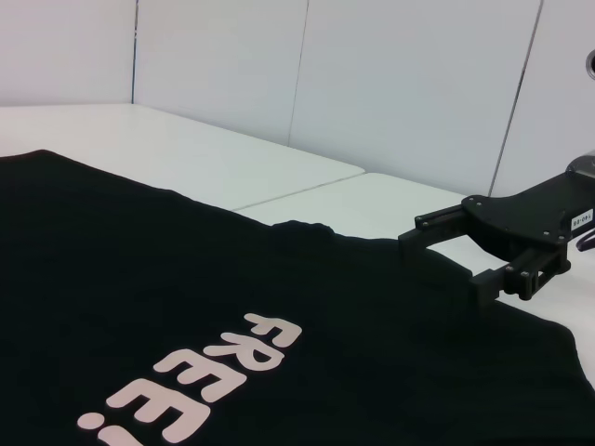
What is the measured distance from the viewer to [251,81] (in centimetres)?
100.1

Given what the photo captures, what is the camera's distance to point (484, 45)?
2.630 feet

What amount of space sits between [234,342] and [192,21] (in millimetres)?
801

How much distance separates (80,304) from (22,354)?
0.068 m

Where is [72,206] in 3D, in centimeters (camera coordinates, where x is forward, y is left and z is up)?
(57.5, 22.1, 1.9)

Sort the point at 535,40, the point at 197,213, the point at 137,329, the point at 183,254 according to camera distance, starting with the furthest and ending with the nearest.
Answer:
the point at 535,40 → the point at 197,213 → the point at 183,254 → the point at 137,329

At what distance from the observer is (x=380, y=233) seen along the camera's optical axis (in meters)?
0.639

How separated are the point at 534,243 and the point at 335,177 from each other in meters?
0.474

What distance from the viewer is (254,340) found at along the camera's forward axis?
38.0cm

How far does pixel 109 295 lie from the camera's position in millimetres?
416

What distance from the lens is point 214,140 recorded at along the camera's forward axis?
951 mm

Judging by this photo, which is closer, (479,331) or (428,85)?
(479,331)

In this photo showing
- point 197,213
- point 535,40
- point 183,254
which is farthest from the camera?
point 535,40

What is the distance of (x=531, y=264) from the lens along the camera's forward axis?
379mm

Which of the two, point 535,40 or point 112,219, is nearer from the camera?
point 112,219

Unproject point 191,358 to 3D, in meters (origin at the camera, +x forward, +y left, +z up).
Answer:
(0.351, 0.061, -0.082)

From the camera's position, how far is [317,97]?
94.8cm

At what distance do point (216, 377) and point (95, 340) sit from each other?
0.279ft

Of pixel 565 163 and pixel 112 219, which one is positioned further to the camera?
pixel 565 163

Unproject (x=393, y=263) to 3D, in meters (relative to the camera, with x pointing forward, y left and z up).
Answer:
(0.538, -0.097, -0.036)

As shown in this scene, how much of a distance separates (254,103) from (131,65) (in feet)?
0.903

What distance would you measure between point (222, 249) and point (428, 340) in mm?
205

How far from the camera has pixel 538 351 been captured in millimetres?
414
